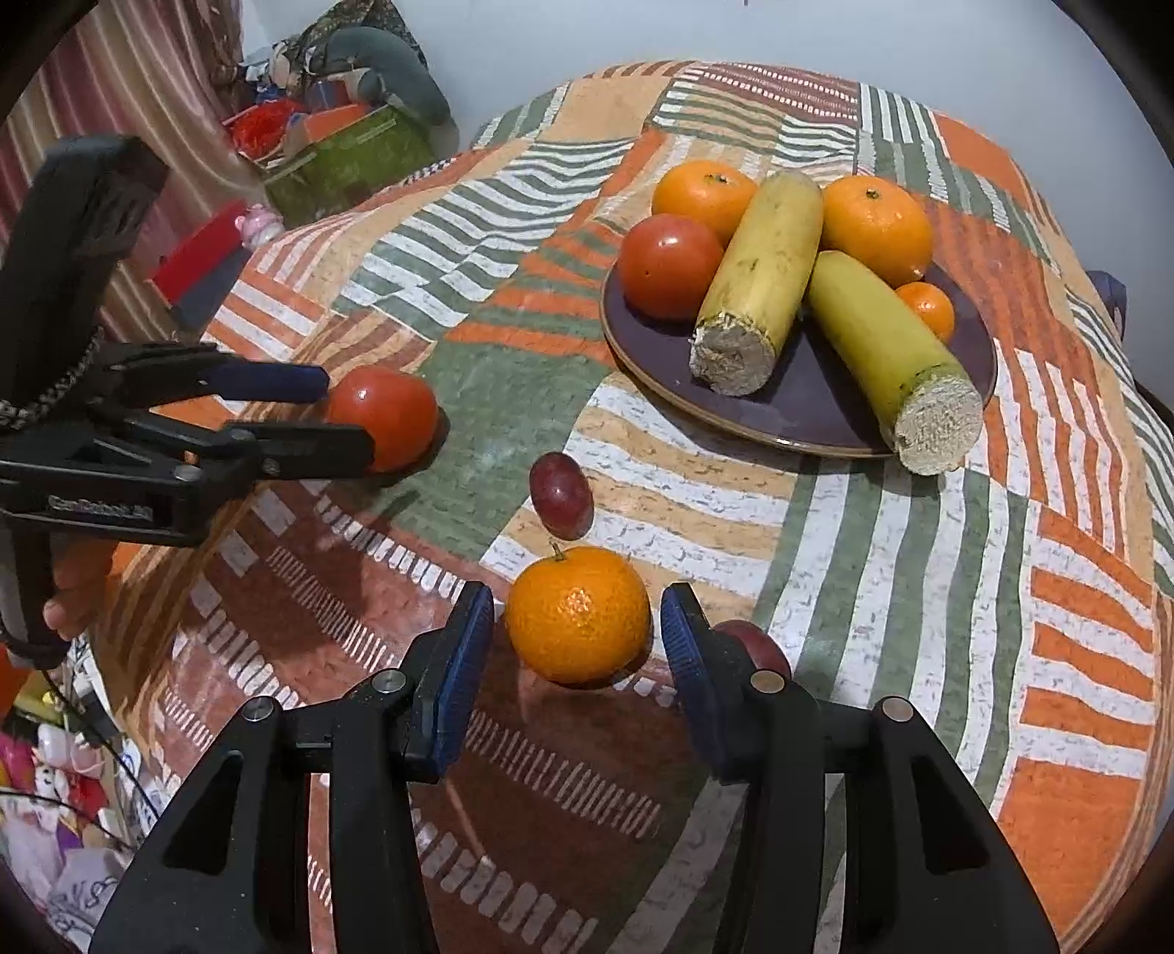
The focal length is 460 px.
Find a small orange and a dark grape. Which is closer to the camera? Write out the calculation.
Small orange: at (577, 607), depth ≈ 10.3 cm
Dark grape: at (560, 492), depth ≈ 14.2 cm
Depths: 10.3 < 14.2
Answer: small orange
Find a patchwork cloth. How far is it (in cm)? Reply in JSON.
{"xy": [478, 243], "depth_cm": 28.9}
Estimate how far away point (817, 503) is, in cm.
13.0
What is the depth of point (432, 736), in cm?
6.4
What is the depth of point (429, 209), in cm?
29.3
